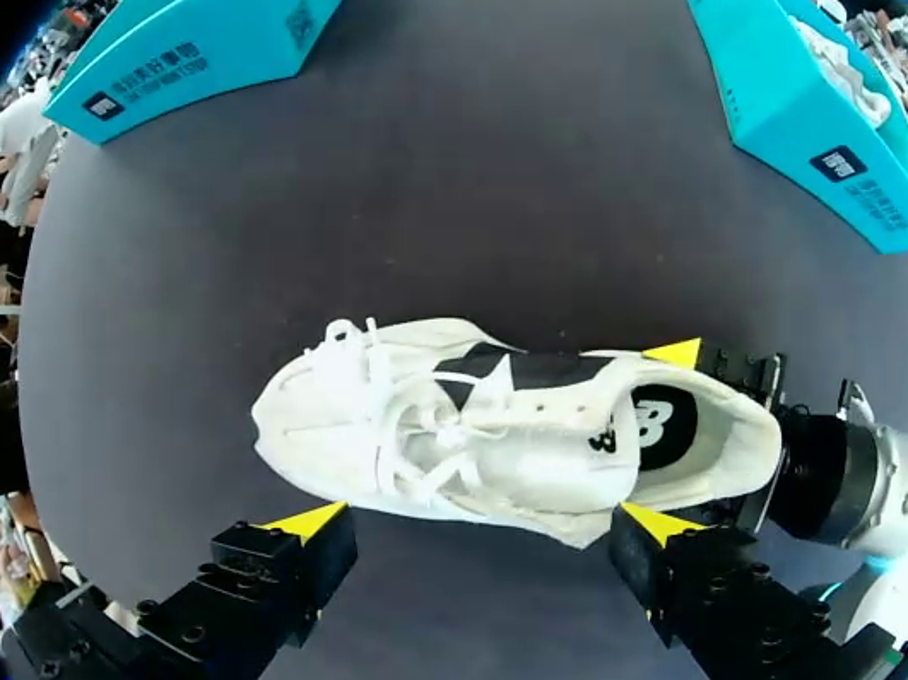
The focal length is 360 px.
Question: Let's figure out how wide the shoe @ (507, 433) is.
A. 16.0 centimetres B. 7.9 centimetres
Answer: B

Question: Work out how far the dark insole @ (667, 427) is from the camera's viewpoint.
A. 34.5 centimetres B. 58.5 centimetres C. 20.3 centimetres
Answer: C

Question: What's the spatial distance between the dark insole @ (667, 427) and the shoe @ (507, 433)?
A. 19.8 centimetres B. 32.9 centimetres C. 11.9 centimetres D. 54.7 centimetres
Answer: C

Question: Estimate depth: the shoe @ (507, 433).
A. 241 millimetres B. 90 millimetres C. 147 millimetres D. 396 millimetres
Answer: C

